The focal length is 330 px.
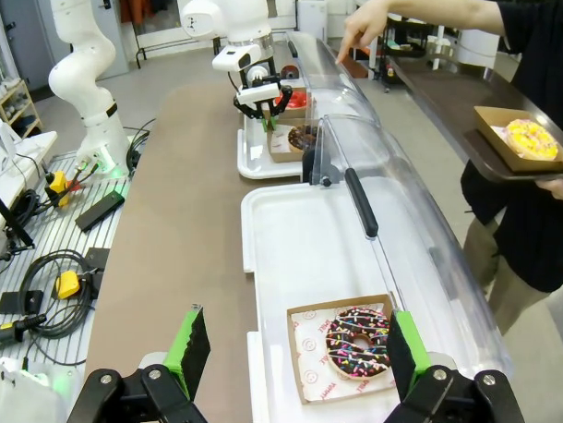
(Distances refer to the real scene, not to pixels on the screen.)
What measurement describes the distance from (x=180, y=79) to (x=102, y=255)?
2.985 m

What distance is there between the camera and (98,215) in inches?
31.90

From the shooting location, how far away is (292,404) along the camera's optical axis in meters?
0.357

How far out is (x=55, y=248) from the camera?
29.46 inches

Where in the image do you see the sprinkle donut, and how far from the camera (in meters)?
[358, 341], 0.385 meters

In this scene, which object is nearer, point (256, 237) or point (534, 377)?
point (256, 237)

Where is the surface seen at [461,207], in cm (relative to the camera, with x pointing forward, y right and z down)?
(180.7, 107.9, -3.1)

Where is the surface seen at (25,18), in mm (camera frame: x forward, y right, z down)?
(3062, -3541, -2732)

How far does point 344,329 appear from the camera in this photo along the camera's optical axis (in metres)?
0.391

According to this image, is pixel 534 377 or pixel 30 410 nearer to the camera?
pixel 30 410

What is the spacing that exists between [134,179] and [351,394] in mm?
611

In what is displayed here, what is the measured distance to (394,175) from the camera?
399mm

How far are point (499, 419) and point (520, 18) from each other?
720mm

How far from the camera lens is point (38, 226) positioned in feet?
2.655

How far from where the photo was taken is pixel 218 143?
2.529ft

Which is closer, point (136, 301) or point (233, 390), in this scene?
point (233, 390)

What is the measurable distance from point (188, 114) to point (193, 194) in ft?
1.131

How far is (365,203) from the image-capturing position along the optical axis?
327mm
